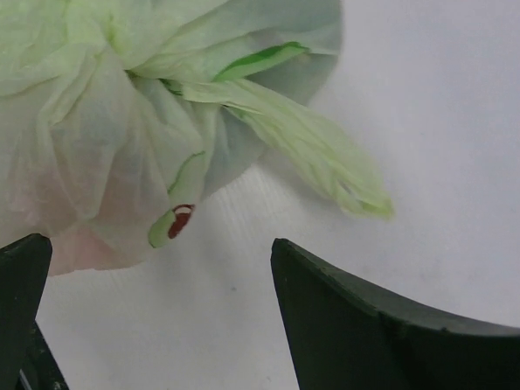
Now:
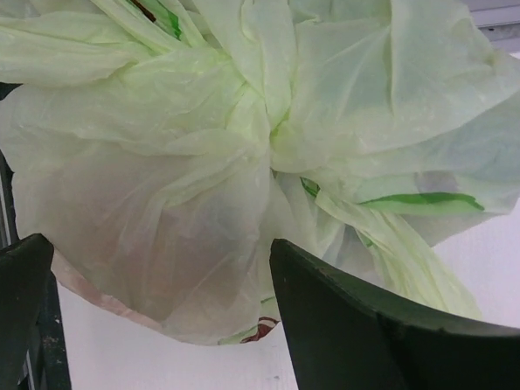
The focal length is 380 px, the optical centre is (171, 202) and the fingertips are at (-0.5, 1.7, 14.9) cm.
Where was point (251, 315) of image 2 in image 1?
[162, 197]
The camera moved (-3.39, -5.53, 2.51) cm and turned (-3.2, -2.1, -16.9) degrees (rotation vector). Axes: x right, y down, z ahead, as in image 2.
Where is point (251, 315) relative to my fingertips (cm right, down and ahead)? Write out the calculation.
Match in image 1: (162, 197)
Lens distortion: small
Corrected for the turn = (162, 197) rotated by (3.2, 2.1, 16.9) degrees = (181, 176)
Parallax in y = 176 - 315 = -139 px
Pixels from centre = 176 - 202 = -26 px
Depth = (focal length * move down - pixels from centre * move ahead) / parallax = (380 * (-5.53) - (-26) * 2.51) / (-139) = (-2101.4 - (-65.26)) / (-139) = -2036.14 / (-139) = 14.6 cm
Right of the camera = (x - centre x) * depth / focal length = (251 - 171) * 14.6 / 380 = 3.1 cm
Down from the camera = (y - centre y) * depth / focal length = (315 - 202) * 14.6 / 380 = 4.3 cm
Offset = (right, down, depth) - fingertips = (3.1, 4.3, 14.6) - (-0.5, 1.7, 14.9) = (3.6, 2.6, -0.3) cm
Would closing now pinch that exact spot? maybe
